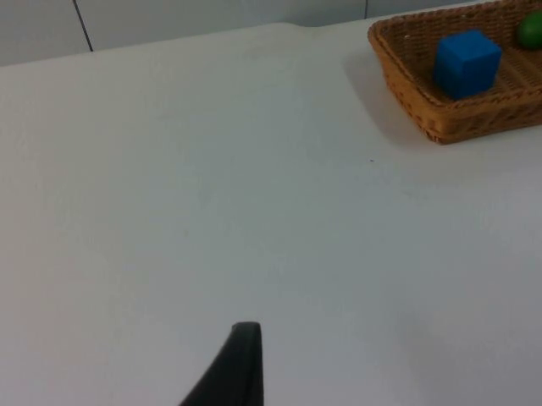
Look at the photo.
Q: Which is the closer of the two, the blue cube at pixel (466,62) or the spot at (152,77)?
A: the blue cube at pixel (466,62)
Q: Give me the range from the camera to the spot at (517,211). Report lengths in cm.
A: 50.8 centimeters
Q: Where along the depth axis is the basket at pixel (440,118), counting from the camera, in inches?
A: 20.6 inches
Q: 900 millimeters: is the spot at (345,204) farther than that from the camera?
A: no
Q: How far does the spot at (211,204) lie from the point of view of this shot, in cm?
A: 53.0 centimeters
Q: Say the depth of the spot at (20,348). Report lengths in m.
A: 0.431 meters
